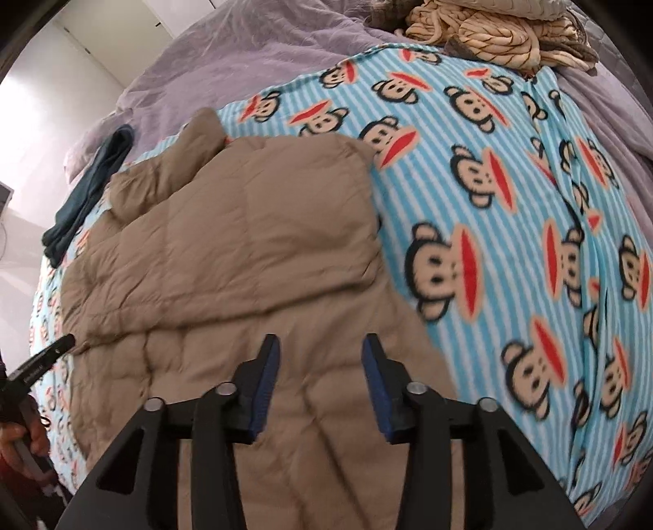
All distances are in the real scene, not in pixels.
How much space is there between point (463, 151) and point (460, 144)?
0.037 feet

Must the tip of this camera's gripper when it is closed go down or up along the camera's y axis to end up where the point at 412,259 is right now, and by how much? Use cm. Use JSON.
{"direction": "up", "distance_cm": 5.1}

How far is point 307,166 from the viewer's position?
0.217 m

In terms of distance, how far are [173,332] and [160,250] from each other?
0.291ft

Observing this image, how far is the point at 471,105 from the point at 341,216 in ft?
0.783

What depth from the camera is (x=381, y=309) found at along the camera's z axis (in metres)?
0.162

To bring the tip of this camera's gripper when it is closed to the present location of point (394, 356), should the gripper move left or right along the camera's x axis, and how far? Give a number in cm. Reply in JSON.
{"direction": "right", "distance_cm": 4.8}

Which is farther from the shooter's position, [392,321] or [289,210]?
[289,210]

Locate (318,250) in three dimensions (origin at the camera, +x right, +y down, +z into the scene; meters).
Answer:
(0.000, -0.020, 0.188)

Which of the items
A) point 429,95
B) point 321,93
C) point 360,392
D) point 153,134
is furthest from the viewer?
point 153,134

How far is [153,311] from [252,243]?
0.417ft

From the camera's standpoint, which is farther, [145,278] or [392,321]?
[145,278]

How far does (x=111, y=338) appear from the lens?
0.744 ft

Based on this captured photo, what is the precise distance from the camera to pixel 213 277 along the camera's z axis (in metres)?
0.197

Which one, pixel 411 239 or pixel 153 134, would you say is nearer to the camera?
pixel 411 239

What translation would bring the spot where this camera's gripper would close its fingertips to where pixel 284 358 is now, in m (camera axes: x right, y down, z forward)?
(-0.025, 0.021, 0.040)

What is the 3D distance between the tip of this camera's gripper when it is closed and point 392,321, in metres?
0.057

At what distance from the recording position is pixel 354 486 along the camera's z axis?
0.411ft

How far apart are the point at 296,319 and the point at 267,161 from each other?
0.166 metres

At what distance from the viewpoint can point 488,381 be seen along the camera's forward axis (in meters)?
0.151

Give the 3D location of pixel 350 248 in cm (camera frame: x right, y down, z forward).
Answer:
(2.3, -2.1, 18.2)

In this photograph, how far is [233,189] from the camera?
0.228 meters

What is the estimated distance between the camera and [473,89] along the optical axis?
21.6cm

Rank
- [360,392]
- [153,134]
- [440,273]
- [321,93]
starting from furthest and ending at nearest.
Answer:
[153,134] → [321,93] → [440,273] → [360,392]

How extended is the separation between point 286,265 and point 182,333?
12.1cm

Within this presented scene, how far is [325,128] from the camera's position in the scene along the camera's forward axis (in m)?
0.282

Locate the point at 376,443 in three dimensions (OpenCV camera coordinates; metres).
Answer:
(0.038, 0.110, 0.135)
